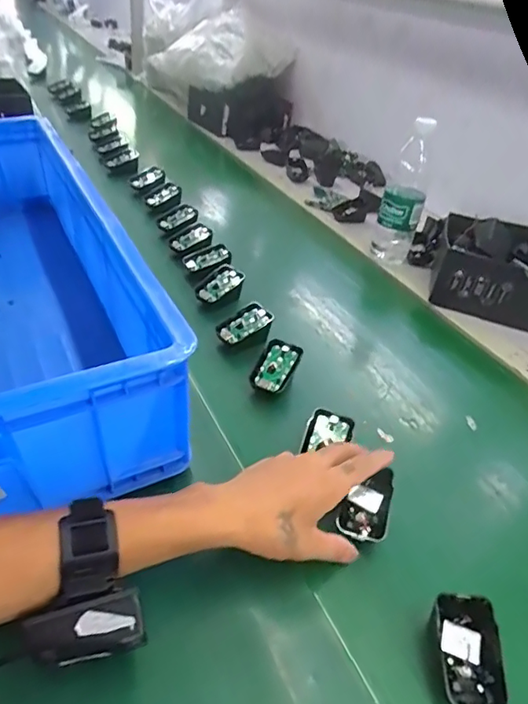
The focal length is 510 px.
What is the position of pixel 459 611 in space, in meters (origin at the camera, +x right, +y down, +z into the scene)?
(0.142, 0.188, 0.373)

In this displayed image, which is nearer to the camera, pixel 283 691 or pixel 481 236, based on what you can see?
pixel 283 691

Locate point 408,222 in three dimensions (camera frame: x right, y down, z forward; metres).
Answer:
(0.239, -0.214, 0.851)

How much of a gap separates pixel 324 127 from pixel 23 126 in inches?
36.57

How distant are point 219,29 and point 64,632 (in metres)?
1.639

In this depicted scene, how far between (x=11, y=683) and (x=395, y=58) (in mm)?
1375

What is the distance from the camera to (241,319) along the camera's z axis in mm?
654

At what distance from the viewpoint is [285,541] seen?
1.242ft

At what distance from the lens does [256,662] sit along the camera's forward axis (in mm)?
353

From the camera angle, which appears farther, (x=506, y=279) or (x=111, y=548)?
(x=506, y=279)

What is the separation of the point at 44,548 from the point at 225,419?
0.283 metres

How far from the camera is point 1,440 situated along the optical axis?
33.2cm

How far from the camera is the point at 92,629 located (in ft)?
1.010

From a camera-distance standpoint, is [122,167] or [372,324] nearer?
[372,324]

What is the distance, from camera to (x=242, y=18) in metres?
1.555

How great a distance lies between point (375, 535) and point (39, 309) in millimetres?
495

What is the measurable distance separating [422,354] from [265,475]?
53.6 centimetres

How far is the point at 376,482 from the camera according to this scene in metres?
0.465

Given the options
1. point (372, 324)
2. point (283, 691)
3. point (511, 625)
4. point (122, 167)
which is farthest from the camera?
point (122, 167)

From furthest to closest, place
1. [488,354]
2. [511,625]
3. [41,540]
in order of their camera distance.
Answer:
[488,354] → [511,625] → [41,540]

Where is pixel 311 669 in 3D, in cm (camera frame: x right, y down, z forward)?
(3.3, 21.8, 35.2)

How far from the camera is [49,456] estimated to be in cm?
39.1

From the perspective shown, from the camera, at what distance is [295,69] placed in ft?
5.130
